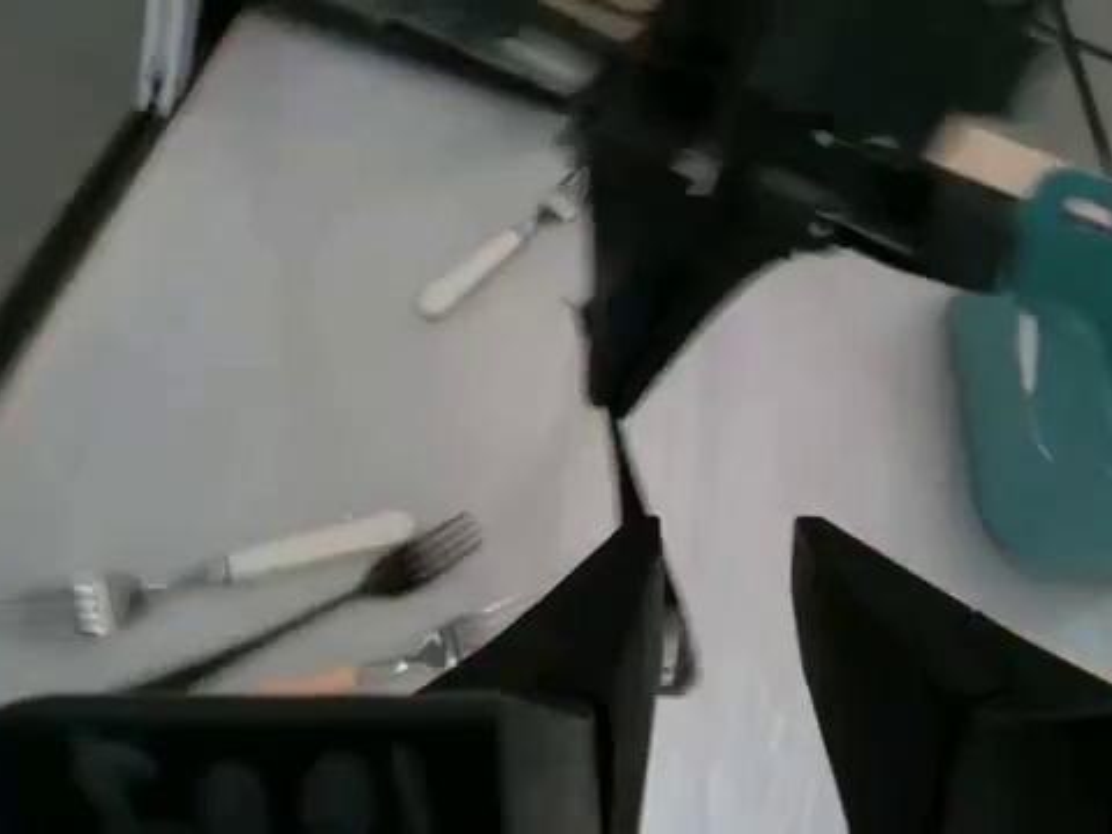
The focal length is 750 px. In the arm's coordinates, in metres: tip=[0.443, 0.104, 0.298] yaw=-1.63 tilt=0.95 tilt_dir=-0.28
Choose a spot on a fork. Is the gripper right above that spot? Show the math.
Fork: at (434, 552)
Where the gripper would land: (493, 778)
Offset right in the image ≈ -0.042 m
Offset up in the image ≈ 0.103 m
Image right, in the arm's axes = (cos(yaw), sin(yaw)) = (cos(-1.63), sin(-1.63)) = (-0.059, -0.998)
Image up, in the arm's axes = (-sin(yaw), cos(yaw)) = (0.998, -0.059)
Move = offset right × image right + offset up × image up = -0.042 × (-0.059, -0.998) + 0.103 × (0.998, -0.059) = (0.105, 0.036) m
Target = tip + move = (0.443, 0.104) + (0.105, 0.036) = (0.548, 0.140) m
Length of the move = √(0.105² + 0.036²) = 0.111 m
Lined up (within 0.02 m)? 0.111 ≥ 0.02, so no
